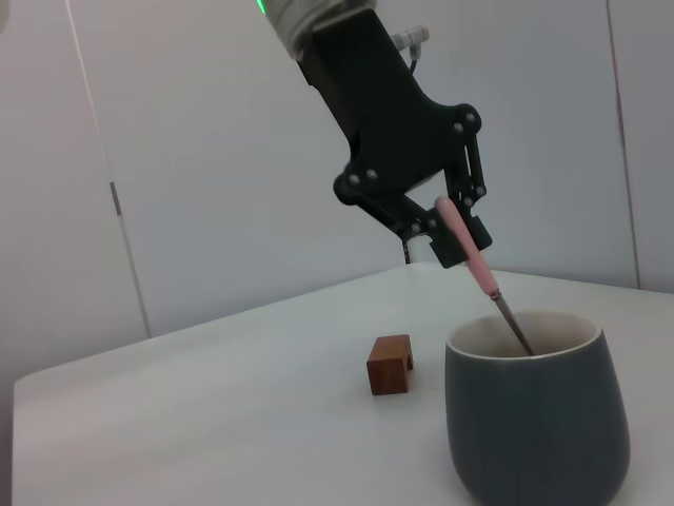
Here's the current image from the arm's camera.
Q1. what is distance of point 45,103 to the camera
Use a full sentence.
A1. Point 45,103 appears at a camera distance of 817 mm.

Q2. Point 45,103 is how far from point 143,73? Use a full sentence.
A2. The Euclidean distance from point 143,73 to point 45,103 measures 128 mm.

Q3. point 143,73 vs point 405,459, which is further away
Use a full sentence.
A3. Given point 143,73 and point 405,459, the farther one from the lens is point 143,73.

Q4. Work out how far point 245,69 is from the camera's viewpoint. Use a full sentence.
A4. In this image, the depth of point 245,69 is roughly 903 mm.

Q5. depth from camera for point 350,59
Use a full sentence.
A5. Measured from the camera, point 350,59 is 343 mm away.

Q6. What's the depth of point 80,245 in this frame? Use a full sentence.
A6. Relative to the camera, point 80,245 sits at a depth of 845 mm.

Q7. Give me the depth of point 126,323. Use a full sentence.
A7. Point 126,323 lies at roughly 873 mm from the camera.

